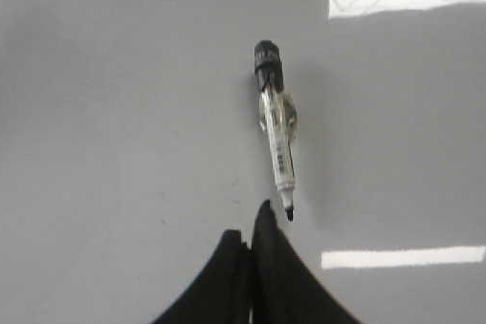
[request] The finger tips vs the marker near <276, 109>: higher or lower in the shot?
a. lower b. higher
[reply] a
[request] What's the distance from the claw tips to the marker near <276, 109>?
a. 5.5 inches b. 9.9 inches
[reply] b
